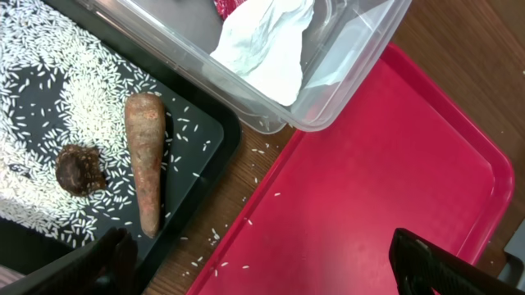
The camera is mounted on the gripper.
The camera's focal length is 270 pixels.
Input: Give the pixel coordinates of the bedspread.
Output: not in the image
